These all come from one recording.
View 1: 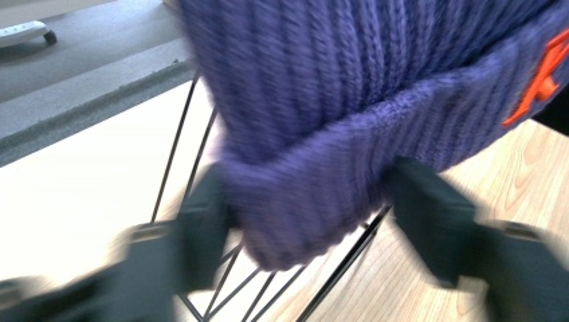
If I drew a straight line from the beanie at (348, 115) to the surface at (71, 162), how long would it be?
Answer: I'd say 37.7 centimeters.
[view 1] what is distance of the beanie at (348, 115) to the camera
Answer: The beanie at (348, 115) sits about 9.5 centimeters away.
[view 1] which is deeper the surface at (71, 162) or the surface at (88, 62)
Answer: The surface at (88, 62) is further away.
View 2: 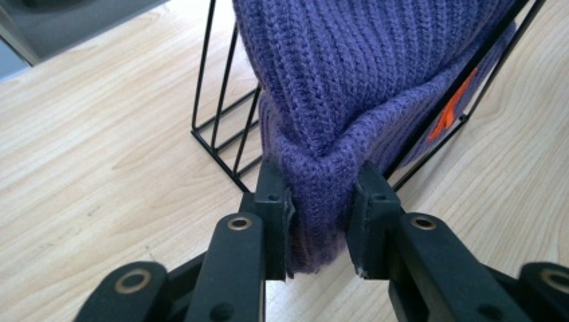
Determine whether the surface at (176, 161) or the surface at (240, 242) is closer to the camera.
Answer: the surface at (240, 242)
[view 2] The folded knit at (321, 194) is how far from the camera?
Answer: It's roughly 8.0 centimeters from the lens.
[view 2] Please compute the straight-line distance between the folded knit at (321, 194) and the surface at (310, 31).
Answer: I get 4.2 centimeters.
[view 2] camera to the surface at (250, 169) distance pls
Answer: Estimated at 24.3 centimeters.
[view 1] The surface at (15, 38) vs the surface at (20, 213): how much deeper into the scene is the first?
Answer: It's 102.3 centimeters farther away.
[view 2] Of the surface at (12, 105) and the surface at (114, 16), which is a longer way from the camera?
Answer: That's the surface at (114, 16).
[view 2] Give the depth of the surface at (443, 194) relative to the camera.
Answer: Roughly 22.4 centimeters.
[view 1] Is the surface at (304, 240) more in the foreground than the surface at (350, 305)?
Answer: Yes.
